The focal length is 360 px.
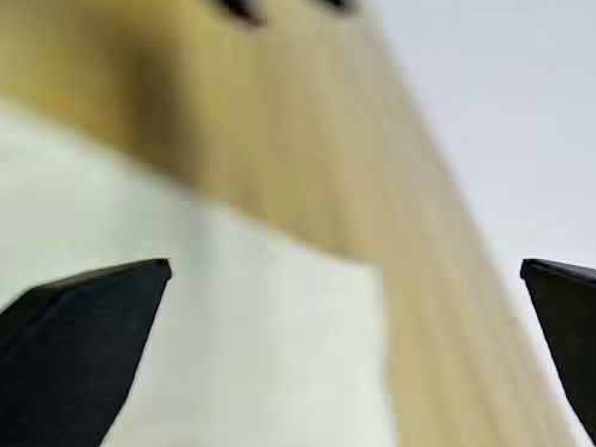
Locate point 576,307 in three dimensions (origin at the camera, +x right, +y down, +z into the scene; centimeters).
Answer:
(5.6, 1.7, 7.1)

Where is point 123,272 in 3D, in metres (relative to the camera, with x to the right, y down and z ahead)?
(-0.037, 0.011, 0.079)

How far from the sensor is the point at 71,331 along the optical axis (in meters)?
0.063

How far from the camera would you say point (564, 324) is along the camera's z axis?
0.247 ft

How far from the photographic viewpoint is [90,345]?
0.068 metres

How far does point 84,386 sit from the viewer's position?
0.066 meters

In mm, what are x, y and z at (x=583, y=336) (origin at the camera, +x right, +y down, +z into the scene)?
(55, 22, 68)

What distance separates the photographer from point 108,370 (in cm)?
7.3

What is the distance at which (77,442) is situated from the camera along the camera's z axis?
0.064 meters

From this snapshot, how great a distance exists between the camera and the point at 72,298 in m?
0.064

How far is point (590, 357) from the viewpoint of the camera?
66 mm

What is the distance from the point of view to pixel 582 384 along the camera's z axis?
6.9 centimetres
